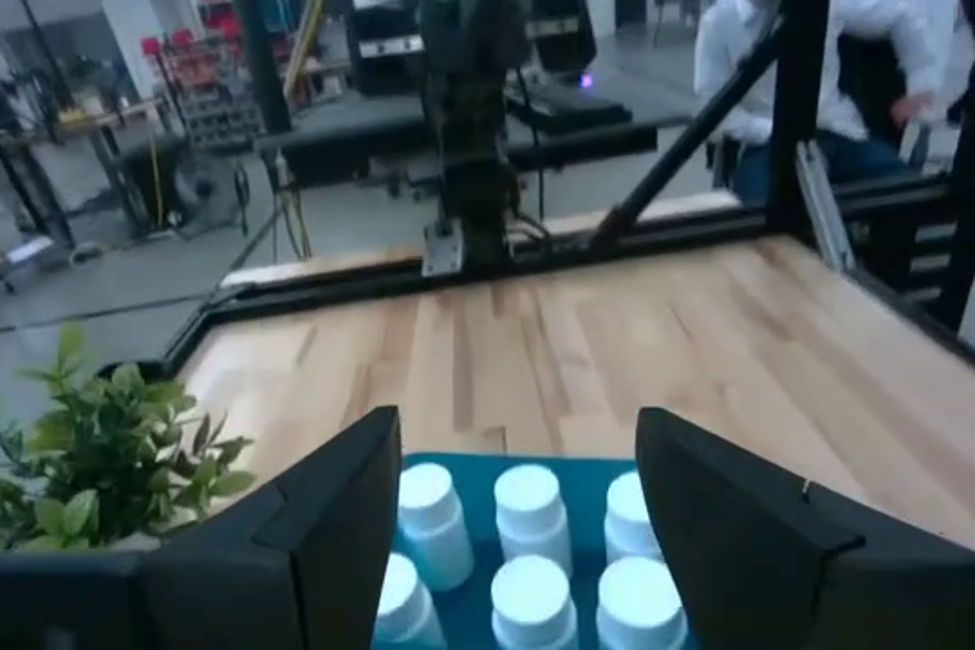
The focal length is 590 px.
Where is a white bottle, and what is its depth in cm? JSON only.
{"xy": [432, 522], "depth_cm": 31.9}
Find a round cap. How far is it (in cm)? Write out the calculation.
Position in the image: (528, 587)
Edge pixels: (492, 601), (569, 601)
Span in the image = 569 - 492 = 77 px
Real span ≈ 3.4 cm
Depth = focal length · real span / span in the image = 590 · 3.4 / 77 = 26.1 cm
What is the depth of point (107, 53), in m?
3.605
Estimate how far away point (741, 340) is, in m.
0.527
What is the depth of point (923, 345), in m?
0.478
